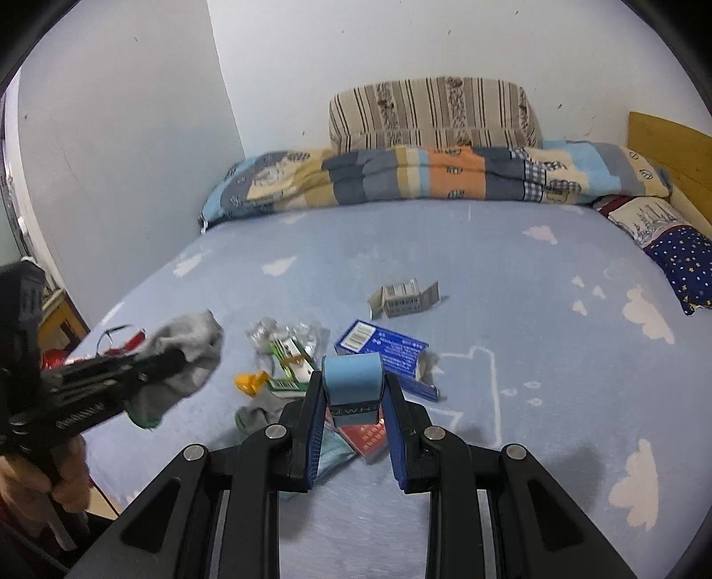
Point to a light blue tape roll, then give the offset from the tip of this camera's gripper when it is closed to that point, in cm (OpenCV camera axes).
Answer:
[353, 382], offset (0.0, -0.3, -1.0)

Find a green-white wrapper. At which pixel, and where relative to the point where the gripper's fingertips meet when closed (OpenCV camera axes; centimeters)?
(291, 360), offset (-7.1, 2.7, 18.4)

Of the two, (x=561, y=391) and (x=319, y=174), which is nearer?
(x=561, y=391)

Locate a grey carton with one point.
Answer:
[402,298]

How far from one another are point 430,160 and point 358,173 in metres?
0.228

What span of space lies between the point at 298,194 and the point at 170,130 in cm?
65.1

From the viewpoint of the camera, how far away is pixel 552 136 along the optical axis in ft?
2.381

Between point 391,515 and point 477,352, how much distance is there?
0.657 feet

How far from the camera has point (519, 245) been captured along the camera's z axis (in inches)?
18.36

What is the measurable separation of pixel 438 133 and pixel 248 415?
39.07 inches

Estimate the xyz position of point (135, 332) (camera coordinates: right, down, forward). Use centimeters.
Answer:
(-48.5, 5.7, 47.1)

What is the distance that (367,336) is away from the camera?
0.305m

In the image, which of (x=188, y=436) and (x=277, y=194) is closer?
(x=188, y=436)

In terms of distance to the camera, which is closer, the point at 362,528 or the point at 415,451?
the point at 415,451

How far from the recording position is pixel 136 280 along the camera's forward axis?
725 millimetres

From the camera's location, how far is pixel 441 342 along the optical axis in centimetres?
31.4

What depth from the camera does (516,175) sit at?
598 mm

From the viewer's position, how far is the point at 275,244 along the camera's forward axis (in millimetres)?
674

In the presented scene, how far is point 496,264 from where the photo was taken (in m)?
0.423

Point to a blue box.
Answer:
(382, 352)

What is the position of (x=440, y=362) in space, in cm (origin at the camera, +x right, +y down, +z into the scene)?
(10.0, 6.2, 29.2)
